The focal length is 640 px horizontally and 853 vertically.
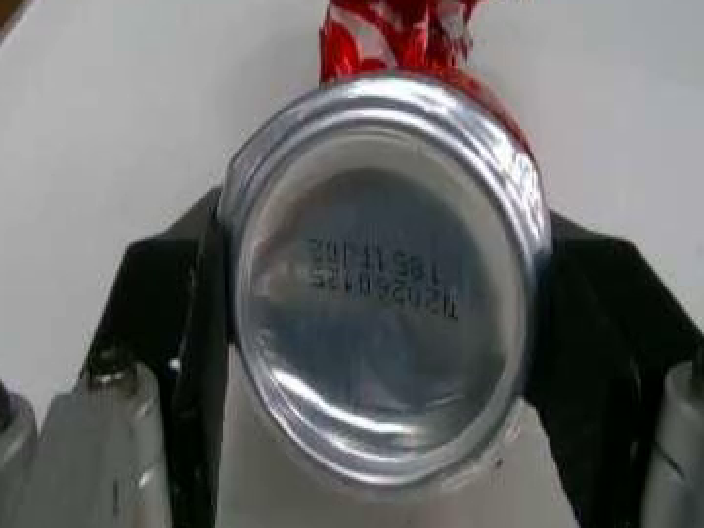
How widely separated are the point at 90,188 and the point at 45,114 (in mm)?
28

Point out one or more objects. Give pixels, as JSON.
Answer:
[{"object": "crushed red can", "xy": [384, 313]}]

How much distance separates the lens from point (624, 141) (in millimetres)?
184

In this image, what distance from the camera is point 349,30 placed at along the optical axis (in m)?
0.132

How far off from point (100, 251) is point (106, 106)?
0.135ft

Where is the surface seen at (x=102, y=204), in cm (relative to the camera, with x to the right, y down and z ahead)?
(-6.3, -1.1, 15.6)

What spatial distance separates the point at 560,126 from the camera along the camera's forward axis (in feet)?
0.608

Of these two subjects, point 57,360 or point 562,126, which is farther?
point 562,126

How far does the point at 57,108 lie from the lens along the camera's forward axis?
172 millimetres

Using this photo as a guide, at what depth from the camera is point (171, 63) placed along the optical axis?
0.186 metres

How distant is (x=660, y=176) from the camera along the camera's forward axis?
17.8 cm

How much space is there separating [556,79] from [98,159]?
13.5 centimetres

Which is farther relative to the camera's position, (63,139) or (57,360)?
(63,139)

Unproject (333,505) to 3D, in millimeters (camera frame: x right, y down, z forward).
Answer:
(-4, 36, 127)

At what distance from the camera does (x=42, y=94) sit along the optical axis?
174mm

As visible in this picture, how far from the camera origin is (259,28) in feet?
0.646

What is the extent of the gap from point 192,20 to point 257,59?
0.085 feet
